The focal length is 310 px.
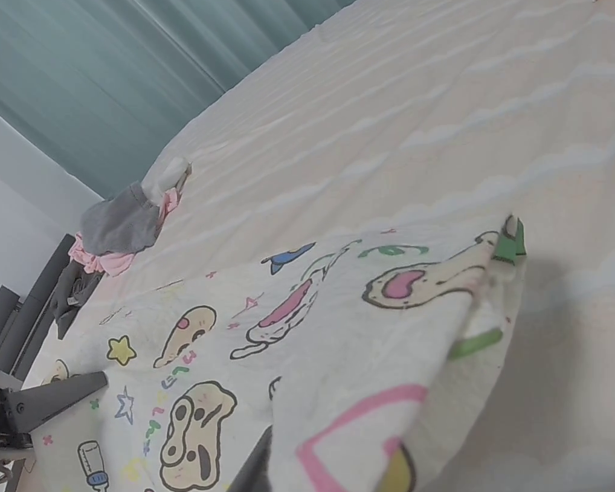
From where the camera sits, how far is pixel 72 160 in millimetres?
2090

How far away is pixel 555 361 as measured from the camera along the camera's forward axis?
10.4cm

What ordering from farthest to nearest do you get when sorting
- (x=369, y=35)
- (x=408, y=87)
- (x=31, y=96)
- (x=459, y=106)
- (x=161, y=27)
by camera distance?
(x=31, y=96)
(x=161, y=27)
(x=369, y=35)
(x=408, y=87)
(x=459, y=106)

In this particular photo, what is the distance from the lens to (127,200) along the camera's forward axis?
62.1 cm

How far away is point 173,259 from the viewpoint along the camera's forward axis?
43.8 centimetres

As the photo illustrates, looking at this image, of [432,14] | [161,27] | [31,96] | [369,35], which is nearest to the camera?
[432,14]

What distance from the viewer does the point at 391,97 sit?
32.1 cm

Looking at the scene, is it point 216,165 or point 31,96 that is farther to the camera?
point 31,96

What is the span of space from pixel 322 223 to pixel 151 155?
84.89 inches

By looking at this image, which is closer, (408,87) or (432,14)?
(408,87)

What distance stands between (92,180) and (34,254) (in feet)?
2.505

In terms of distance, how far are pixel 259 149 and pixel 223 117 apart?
535mm

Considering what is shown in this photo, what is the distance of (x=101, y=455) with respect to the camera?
13.8 cm

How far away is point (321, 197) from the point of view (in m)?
0.286

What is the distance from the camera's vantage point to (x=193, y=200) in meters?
0.553

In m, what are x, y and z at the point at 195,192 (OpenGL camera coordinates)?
(-0.216, 0.105, -0.580)

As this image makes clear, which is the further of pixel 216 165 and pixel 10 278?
pixel 10 278

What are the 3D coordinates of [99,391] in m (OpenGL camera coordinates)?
(-0.134, -0.093, -0.165)

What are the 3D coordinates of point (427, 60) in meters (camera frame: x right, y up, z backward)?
(0.140, 0.215, -0.324)

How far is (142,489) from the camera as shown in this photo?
0.115 metres

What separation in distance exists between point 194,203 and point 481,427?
1.723 ft

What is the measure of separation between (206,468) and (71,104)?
8.083 ft

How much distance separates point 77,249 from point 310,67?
0.729 m
